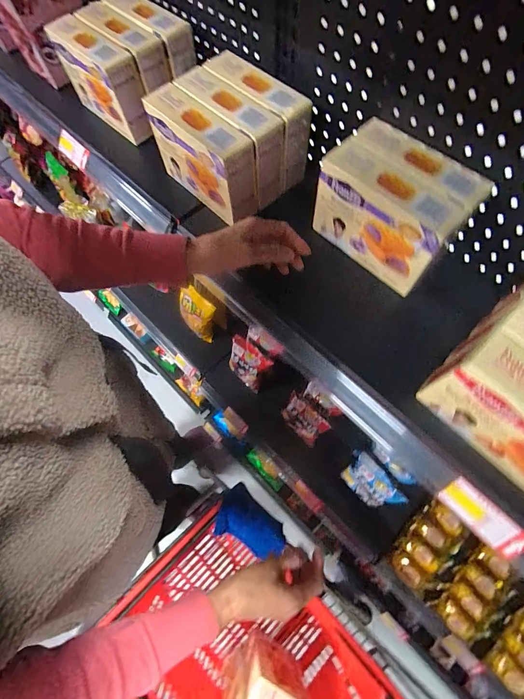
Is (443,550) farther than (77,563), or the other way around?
(443,550)

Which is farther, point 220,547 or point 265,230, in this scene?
point 220,547

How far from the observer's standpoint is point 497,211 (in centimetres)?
39.2

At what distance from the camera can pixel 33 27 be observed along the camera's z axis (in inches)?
21.86

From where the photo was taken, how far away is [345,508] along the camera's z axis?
1.015m

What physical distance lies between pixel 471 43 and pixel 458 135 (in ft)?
0.259

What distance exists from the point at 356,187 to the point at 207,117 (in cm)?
21.8

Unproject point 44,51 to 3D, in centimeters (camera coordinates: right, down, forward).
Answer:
(-38.5, -52.8, 58.5)

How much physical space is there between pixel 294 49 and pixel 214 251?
0.294 metres

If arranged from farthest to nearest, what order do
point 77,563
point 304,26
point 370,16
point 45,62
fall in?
point 45,62 > point 304,26 > point 370,16 > point 77,563

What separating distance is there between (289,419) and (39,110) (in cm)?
86.9

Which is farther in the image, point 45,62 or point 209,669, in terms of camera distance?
point 209,669

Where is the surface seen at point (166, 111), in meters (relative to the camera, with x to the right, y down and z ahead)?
(-0.127, -0.315, 0.437)

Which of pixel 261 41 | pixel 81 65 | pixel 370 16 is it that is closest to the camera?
pixel 370 16

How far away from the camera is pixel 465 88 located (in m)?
0.334

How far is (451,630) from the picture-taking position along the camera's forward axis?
0.745 meters

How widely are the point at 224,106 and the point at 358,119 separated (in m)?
0.178

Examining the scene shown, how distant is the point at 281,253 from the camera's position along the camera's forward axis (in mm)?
424

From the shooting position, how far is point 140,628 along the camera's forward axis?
358 millimetres

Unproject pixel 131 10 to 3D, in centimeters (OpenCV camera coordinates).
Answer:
(-20.7, -53.7, 52.3)

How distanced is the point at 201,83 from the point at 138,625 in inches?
26.65

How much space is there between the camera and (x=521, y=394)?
0.938 feet

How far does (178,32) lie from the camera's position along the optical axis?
0.527m
